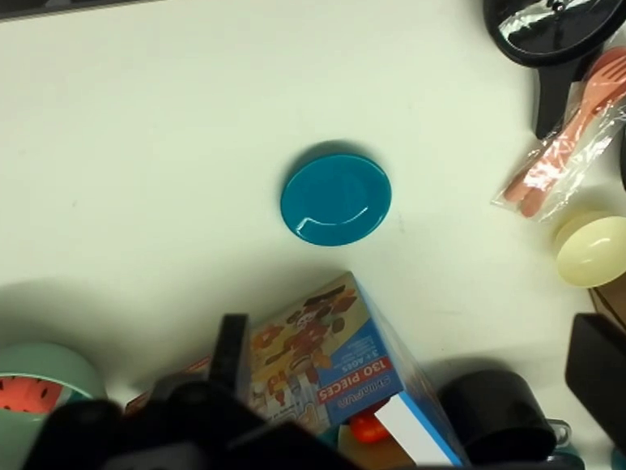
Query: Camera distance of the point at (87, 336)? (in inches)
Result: Looks like 23.3 in.
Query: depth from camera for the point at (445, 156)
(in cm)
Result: I'd estimate 53.9 cm.
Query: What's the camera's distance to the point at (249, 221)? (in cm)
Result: 54.7 cm, roughly.
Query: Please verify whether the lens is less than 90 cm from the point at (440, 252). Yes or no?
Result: Yes
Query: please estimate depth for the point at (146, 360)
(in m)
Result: Roughly 0.622 m from the viewpoint.
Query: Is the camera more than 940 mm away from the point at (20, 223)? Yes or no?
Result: No
